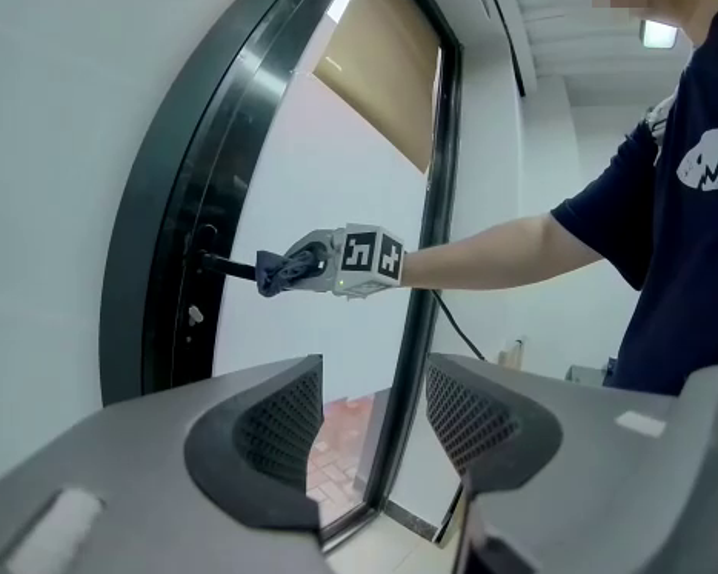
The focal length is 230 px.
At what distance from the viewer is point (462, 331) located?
0.858 metres

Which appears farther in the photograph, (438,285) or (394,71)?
(394,71)

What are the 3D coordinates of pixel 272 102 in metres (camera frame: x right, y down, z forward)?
(-0.173, -0.351, 0.351)

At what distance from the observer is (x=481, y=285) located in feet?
1.061

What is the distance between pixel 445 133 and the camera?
87.3 cm

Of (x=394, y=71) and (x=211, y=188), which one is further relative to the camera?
(x=394, y=71)

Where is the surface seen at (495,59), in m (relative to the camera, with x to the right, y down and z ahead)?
(0.731, -1.187, 0.757)

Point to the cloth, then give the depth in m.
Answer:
[282,270], 0.343 m

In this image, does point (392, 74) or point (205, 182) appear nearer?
point (205, 182)

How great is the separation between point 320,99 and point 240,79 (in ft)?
0.730

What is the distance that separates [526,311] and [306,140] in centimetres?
122.3

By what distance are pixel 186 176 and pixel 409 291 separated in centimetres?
76.6

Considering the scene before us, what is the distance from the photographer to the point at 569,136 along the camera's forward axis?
3.076 ft

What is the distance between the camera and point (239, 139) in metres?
0.324

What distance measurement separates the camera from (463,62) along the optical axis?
83.9cm

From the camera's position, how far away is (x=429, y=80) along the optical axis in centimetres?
73.1

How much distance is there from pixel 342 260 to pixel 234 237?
0.732 ft

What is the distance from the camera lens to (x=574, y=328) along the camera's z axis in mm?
935
